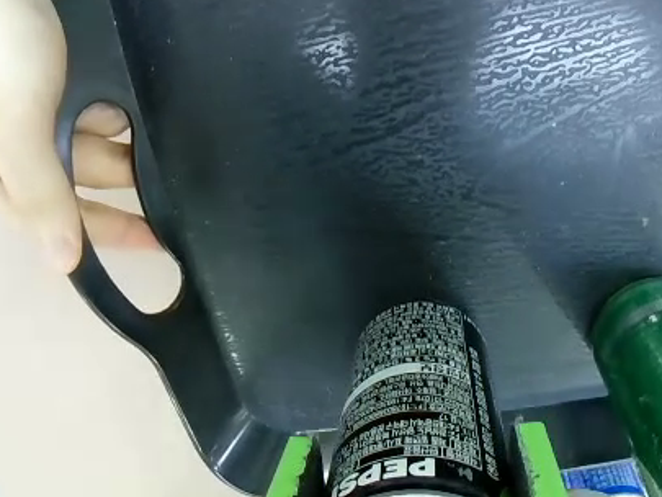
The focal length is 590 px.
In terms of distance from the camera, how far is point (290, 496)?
0.400 ft

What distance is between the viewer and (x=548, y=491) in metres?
0.109

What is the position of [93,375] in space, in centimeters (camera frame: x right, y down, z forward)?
(-20.0, 10.3, 46.3)

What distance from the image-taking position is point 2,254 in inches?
16.51

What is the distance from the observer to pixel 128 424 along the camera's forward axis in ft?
1.589

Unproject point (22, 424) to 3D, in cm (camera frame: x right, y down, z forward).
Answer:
(-30.1, 16.2, 50.1)

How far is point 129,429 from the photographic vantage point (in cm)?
48.7

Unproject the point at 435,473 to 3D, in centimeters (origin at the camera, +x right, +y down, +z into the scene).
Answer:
(2.2, 4.8, 11.9)

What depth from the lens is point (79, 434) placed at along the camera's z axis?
0.498m

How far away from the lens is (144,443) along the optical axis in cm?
49.3

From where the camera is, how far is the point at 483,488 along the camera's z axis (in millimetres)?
118

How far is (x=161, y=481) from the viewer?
0.513m
